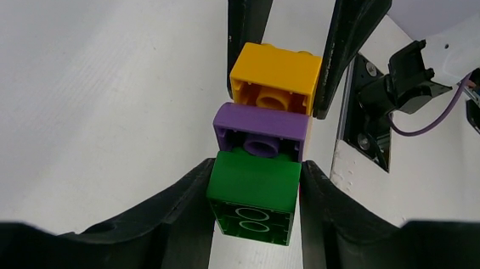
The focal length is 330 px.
[request] In top-left-origin pixel coordinates, would checking whether the y of the green brick located at column 251, row 189 exceeds the y of the yellow brick located at column 273, row 77 return true?
[reply] yes
[request] If the items were numbered upward starting from the bottom of the picture, which of the green brick located at column 251, row 189 or the purple brick located at column 267, row 132 gets the larger number?
[reply] the purple brick
